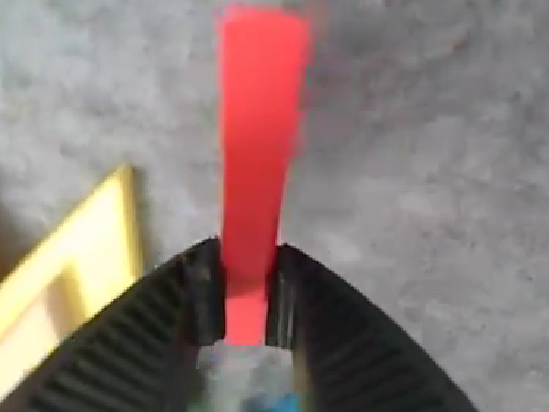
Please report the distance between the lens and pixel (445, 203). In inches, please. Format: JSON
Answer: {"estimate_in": 5.9}
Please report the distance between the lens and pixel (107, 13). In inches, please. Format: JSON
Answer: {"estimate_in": 5.2}
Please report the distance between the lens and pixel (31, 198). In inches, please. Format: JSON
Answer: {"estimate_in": 6.1}
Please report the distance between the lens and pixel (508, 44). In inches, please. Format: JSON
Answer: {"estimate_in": 5.1}
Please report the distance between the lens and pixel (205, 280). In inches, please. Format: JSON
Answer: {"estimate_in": 4.6}
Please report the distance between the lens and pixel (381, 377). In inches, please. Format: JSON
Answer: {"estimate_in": 3.8}
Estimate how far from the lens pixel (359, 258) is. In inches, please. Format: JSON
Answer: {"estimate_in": 6.3}
